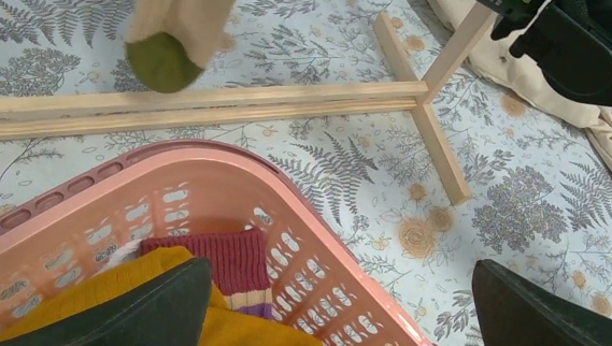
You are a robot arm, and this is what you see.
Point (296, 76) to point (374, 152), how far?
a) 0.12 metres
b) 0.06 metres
a) 0.12 metres
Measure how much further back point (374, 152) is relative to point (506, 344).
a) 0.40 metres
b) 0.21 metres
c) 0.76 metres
a) 0.40 metres
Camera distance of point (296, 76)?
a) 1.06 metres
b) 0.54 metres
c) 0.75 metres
b) 0.54 metres
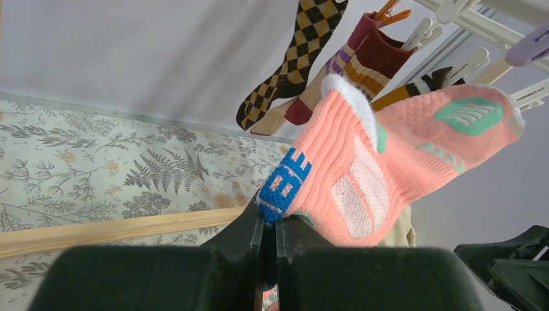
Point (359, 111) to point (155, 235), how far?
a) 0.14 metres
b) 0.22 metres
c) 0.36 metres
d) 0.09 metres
c) 0.36 metres
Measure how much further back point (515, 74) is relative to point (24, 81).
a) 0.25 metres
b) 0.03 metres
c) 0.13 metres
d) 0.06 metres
a) 0.25 metres
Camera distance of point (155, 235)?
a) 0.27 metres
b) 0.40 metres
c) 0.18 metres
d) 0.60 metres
b) 0.40 metres
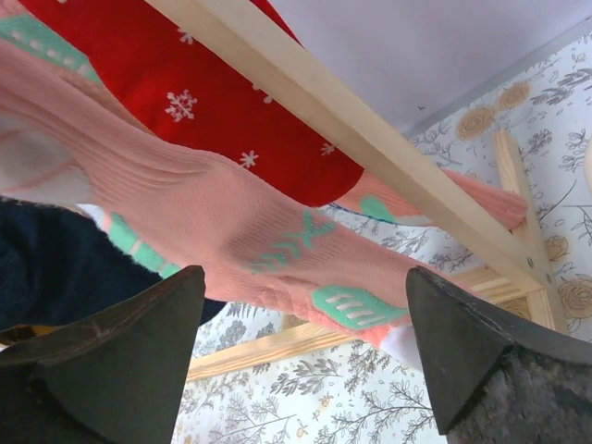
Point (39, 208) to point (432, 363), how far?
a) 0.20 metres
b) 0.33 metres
a) 0.20 metres
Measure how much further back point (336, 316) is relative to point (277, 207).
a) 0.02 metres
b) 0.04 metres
b) 0.04 metres
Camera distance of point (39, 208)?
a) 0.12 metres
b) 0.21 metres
b) 0.21 metres
